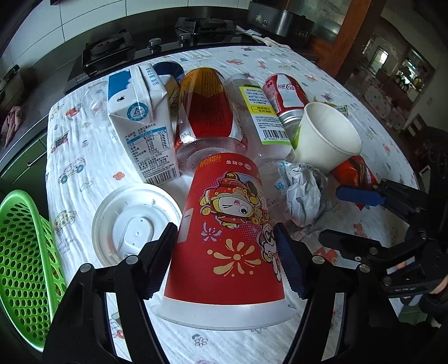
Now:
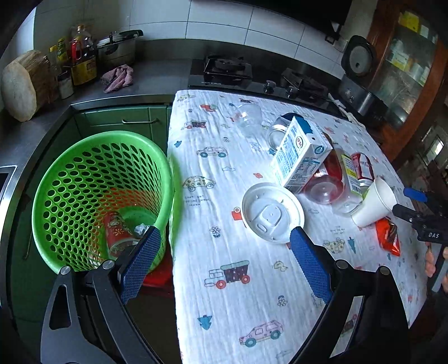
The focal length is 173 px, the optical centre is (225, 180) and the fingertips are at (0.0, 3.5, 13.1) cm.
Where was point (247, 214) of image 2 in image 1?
[109, 244]
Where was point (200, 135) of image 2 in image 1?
[62, 155]
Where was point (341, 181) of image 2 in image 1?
[230, 137]
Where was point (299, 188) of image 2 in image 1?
[172, 172]
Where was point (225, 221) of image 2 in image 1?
[94, 260]
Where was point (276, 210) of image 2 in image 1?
[142, 224]
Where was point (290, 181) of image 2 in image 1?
[145, 173]
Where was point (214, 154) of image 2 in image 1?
[72, 173]
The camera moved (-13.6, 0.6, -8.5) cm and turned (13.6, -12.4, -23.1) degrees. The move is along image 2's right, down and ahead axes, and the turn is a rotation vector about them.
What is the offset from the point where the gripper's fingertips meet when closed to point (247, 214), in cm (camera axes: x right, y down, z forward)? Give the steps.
In image 1: (109, 244)
Lens distortion: too large to triangulate
Depth ≈ 22.9 cm
Right of the camera = (x − centre x) × depth / focal length = (247 − 225) × 22.9 / 173 = 2.9 cm
Down from the camera = (y − centre y) × depth / focal length = (214 − 180) × 22.9 / 173 = 4.5 cm
From the fingertips = (right, down, depth) − fingertips = (2.9, 4.5, 22.9) − (0.0, 3.5, 13.1) = (2.9, 1.0, 9.8) cm
Is that point where the fingertips would close? no
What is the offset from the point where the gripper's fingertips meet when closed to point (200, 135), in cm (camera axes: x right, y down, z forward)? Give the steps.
In image 1: (62, 155)
Lens distortion: too large to triangulate
Depth ≈ 32.1 cm
Right of the camera ≈ -4.7 cm
Down from the camera ≈ -8.6 cm
From the fingertips = (right, down, depth) − fingertips = (-4.7, -8.6, 32.1) − (0.0, 3.5, 13.1) = (-4.7, -12.1, 19.0) cm
Is that point where the fingertips would close? no
